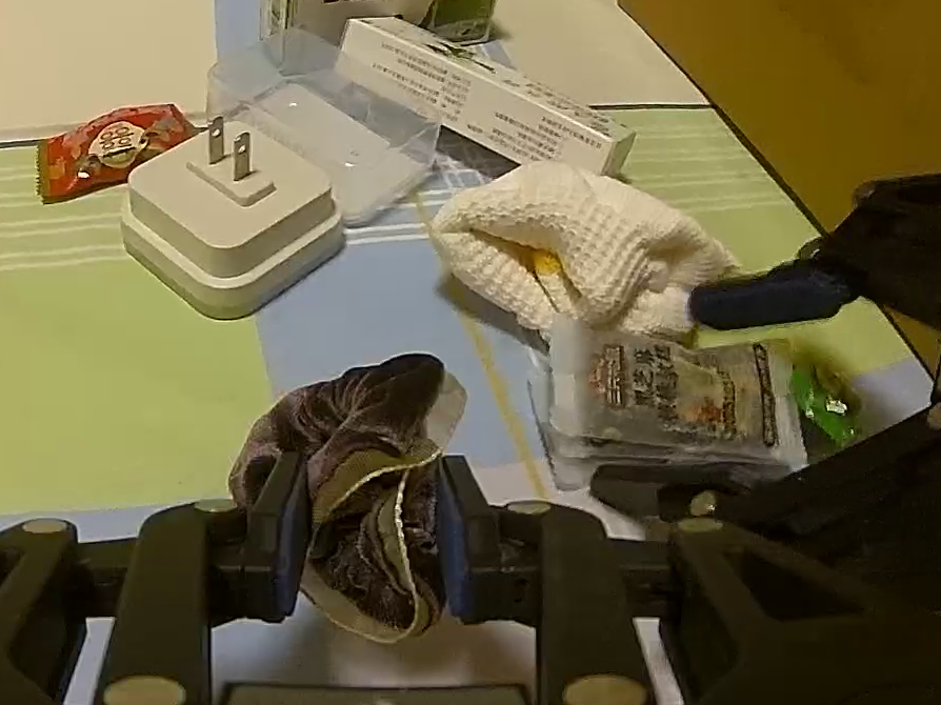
nearer to lens (the small red packet / the white cloth at (552, 243)):
the white cloth
the white plug adapter width:
2.6 in
distance from camera to the white plug adapter:
9.9 in
the white cloth at (552, 243) grasp width:
2.2 in
